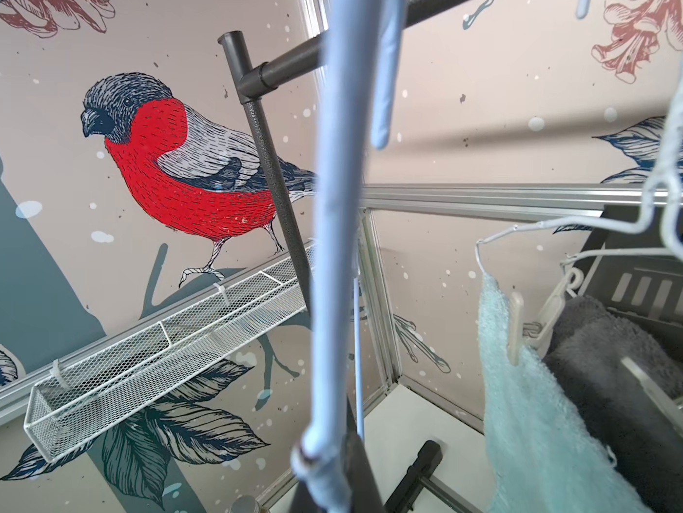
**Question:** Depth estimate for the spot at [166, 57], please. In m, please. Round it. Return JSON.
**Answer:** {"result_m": 0.44}

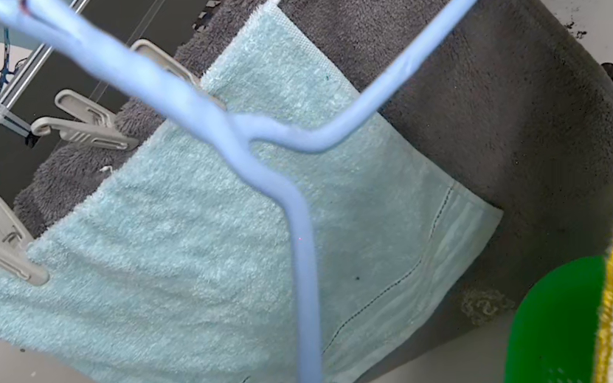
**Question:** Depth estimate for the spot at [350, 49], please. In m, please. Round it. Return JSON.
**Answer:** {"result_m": 0.30}

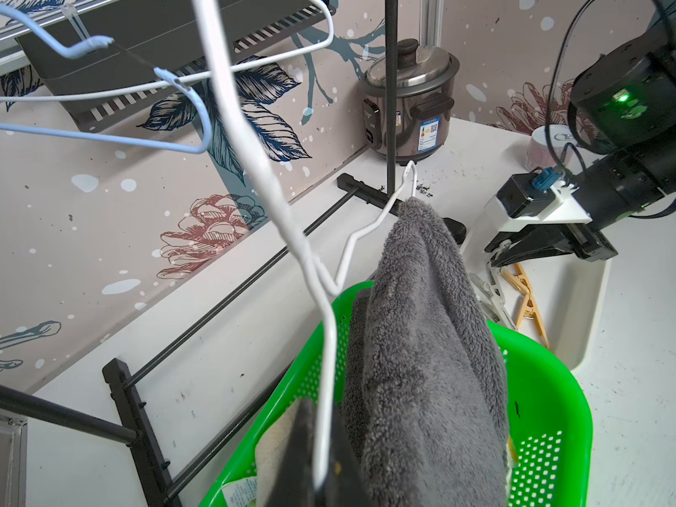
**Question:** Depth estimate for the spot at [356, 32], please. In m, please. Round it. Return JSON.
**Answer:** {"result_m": 0.66}

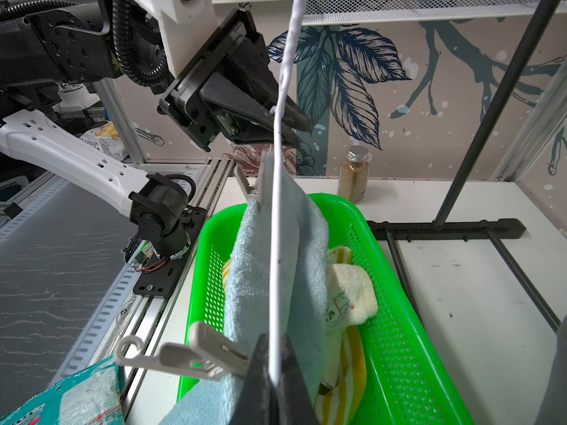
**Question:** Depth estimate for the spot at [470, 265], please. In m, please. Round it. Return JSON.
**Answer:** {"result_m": 0.44}

